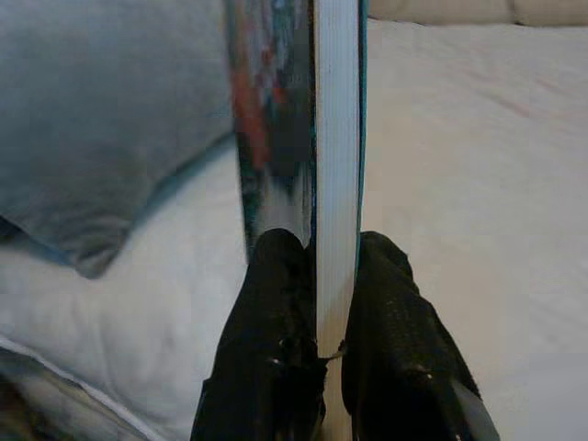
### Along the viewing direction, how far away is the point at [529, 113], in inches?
The depth is 21.4 in.

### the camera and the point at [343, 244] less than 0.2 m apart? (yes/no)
yes

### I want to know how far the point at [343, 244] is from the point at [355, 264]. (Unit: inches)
Approximately 0.2 in.

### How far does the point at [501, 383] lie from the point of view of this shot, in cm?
25.4 cm from the camera.

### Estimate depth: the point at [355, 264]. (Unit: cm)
I'd estimate 7.1 cm.

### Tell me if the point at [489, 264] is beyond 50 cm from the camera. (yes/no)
no

